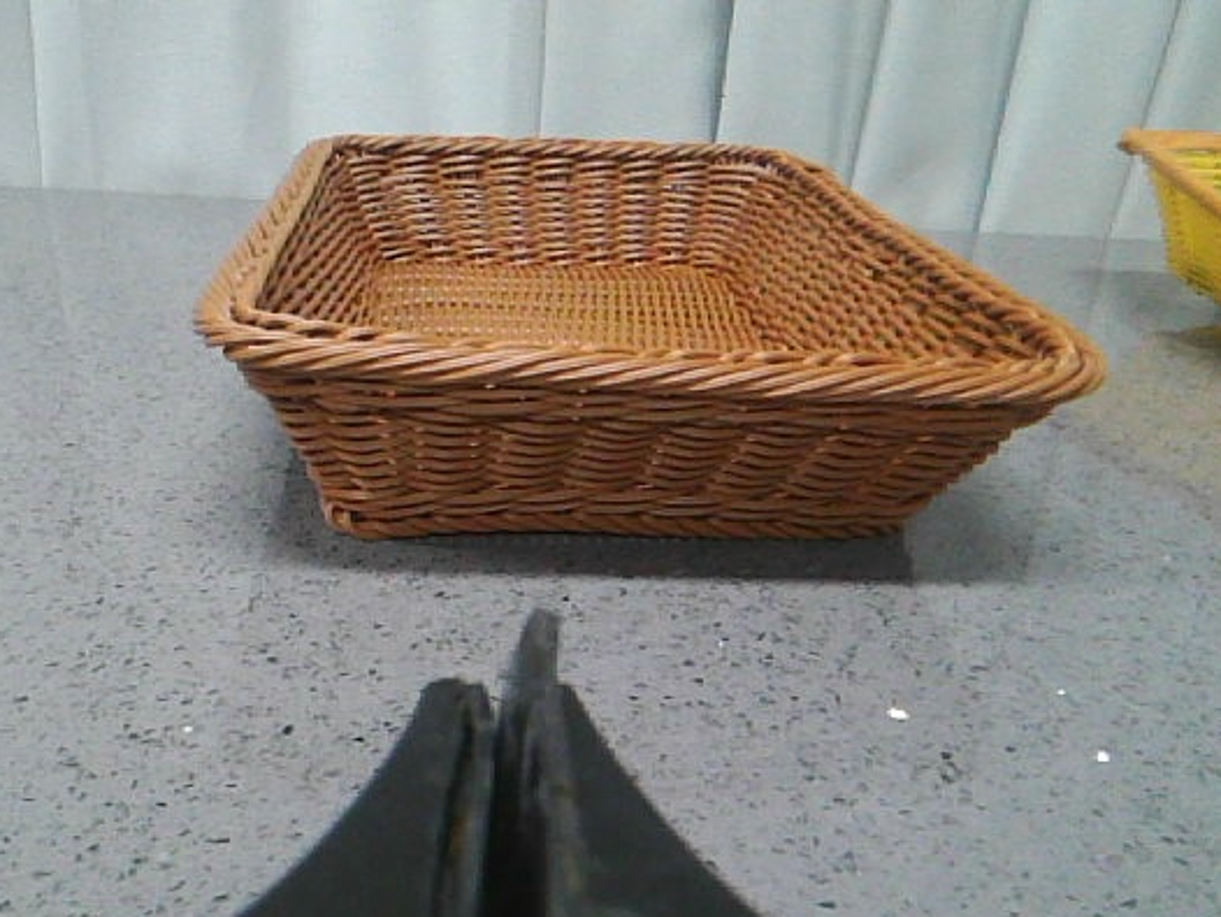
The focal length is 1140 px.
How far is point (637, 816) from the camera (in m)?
0.09
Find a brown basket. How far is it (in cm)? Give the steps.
Pixel: (562, 393)
Endpoints: (207, 337), (1082, 337)
Span in the image = 1082 − 207 = 875 px
True span ≈ 23.2 cm
Depth = focal length × true span / span in the image = 1140 × 23.2 / 875 = 30.2 cm
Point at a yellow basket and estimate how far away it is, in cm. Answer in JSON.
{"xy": [1208, 230], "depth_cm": 54.1}
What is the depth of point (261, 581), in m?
0.30
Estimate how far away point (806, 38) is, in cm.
70.6
